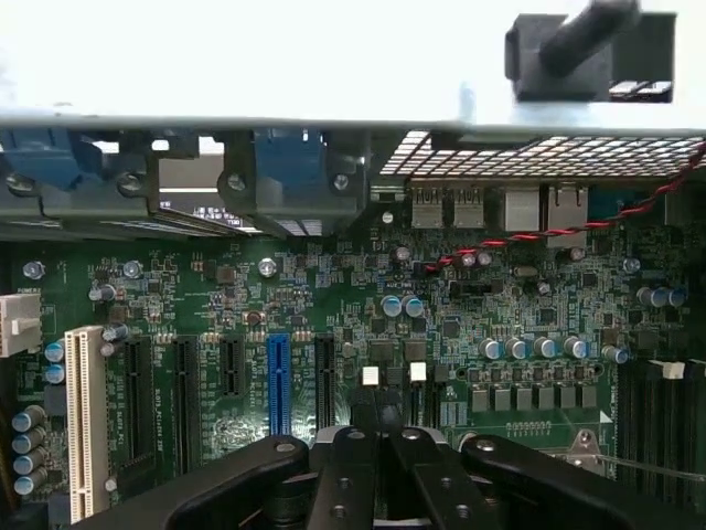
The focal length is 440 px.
The real-world distance between the spot at (456, 447) and the spot at (456, 383) is approximately 3.0 cm.
The distance between the lens and the spot at (396, 216) is 19.5 cm.
The depth of the spot at (456, 383) is 20.3 cm.
The range from the camera to the spot at (377, 334) is 19.9 cm.
From where the picture was taken, the spot at (456, 447) is about 20.3 cm away.
